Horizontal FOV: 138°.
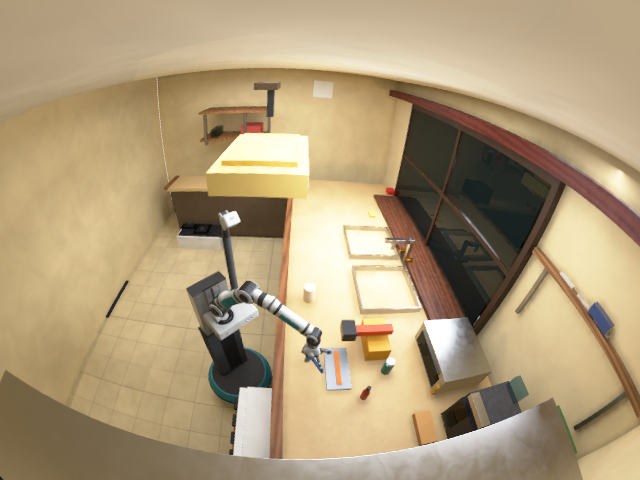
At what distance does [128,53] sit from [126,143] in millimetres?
3683

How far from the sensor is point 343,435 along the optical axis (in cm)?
124.6

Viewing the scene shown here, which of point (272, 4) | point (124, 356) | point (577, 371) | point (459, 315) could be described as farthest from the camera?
point (124, 356)

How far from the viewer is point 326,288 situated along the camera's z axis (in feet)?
7.323

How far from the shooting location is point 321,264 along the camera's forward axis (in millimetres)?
2480

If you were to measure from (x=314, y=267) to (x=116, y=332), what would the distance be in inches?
102.37

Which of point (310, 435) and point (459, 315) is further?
point (459, 315)

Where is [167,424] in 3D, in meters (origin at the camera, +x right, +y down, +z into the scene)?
(-1.430, 1.730, 1.783)

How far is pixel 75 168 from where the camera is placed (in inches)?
77.12

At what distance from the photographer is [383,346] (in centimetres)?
164.6

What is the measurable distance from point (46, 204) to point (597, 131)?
352.8 centimetres

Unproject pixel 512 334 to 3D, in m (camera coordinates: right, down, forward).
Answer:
(1.343, 0.659, 1.436)

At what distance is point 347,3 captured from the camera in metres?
0.145

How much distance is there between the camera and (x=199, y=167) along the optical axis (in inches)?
166.99

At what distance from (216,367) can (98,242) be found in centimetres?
216.1

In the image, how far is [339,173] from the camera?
4.491m

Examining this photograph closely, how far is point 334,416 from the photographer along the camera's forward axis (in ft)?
4.414

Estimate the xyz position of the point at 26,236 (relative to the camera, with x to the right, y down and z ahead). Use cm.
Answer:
(-264.1, -3.2, 133.5)

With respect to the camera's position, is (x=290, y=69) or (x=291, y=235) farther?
(x=290, y=69)

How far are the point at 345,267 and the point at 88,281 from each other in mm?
3001

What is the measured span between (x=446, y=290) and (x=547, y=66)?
2399 mm

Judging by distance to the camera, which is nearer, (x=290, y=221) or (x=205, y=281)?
(x=205, y=281)

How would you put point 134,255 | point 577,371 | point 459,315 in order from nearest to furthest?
point 577,371
point 459,315
point 134,255
